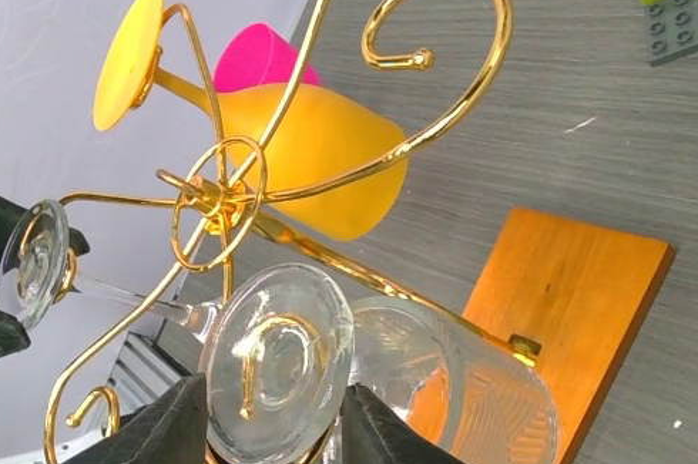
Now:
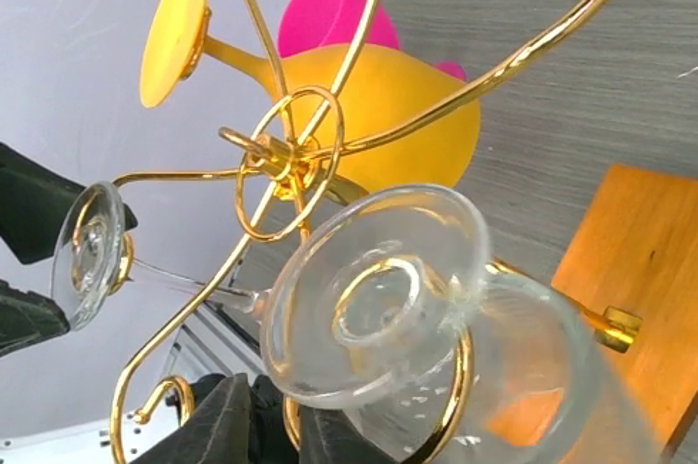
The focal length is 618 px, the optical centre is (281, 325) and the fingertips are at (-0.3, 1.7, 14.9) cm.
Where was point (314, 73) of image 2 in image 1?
[253, 109]
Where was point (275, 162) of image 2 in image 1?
[207, 201]
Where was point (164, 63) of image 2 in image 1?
[117, 91]
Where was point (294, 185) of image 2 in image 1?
[222, 222]
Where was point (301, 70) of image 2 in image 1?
[243, 104]
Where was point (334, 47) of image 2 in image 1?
[272, 86]
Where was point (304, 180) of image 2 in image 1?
[231, 218]
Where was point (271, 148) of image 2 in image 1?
[203, 189]
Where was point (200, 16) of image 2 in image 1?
[152, 51]
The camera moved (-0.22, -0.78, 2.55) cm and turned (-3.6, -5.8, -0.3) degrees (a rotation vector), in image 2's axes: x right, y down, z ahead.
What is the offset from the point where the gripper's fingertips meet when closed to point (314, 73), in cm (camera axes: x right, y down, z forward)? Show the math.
Match in image 1: (253, 109)
Lens distortion: small
Without the rotation = (253, 109) rotated by (3.6, 5.8, 0.3) degrees = (317, 64)
Parallax in y = 64 − 73 = -9 px, too small to triangulate
Estimated depth ≈ 31.9 cm
Right of the camera = (x − centre x) × depth ÷ focal length = (314 − 281) × 31.9 ÷ 618 = 1.7 cm
Down from the camera = (y − centre y) × depth ÷ focal length = (73 − 325) × 31.9 ÷ 618 = -13.0 cm
From the fingertips = (right, down, depth) − fingertips = (1.7, -13.0, 31.9) − (-0.3, 1.7, 14.9) = (2.0, -14.7, 17.0) cm
Between the fingers? no
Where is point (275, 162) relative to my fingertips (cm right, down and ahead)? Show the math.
Match in image 1: (207, 201)
Lens distortion: small
Without the rotation = (207, 201) rotated by (3.6, 5.8, 0.3) degrees = (270, 161)
Parallax in x = 270 − 275 = -5 px, too small to triangulate
Estimated depth ≈ 21.0 cm
Right of the camera = (x − centre x) × depth ÷ focal length = (275 − 281) × 21.0 ÷ 618 = -0.2 cm
Down from the camera = (y − centre y) × depth ÷ focal length = (162 − 325) × 21.0 ÷ 618 = -5.5 cm
From the fingertips = (right, down, depth) − fingertips = (-0.2, -5.5, 21.0) − (-0.3, 1.7, 14.9) = (0.1, -7.2, 6.1) cm
Between the fingers? no
